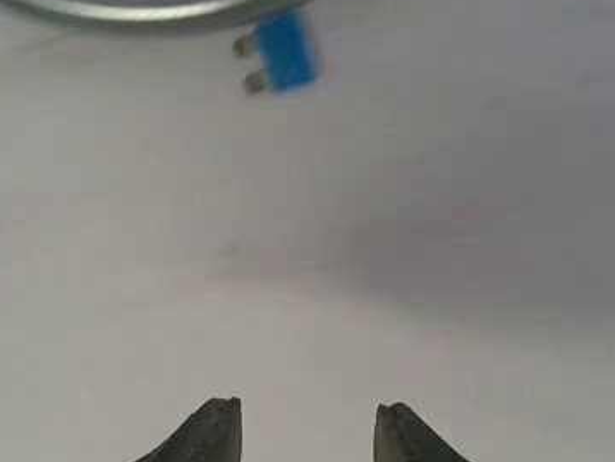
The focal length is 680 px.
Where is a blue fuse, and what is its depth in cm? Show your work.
Location: (277, 38)
Edge pixels: (264, 20), (285, 89)
Span in pixels = sqrt((285 - 264)^2 + (89 - 20)^2) = 72 px
Real span ≈ 1.9 cm
Distance from the camera = focal length * real span / span in pixels = 680 * 1.9 / 72 = 17.9 cm
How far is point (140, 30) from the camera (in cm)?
18.1
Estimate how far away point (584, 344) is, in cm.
19.7
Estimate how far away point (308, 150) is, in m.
0.187
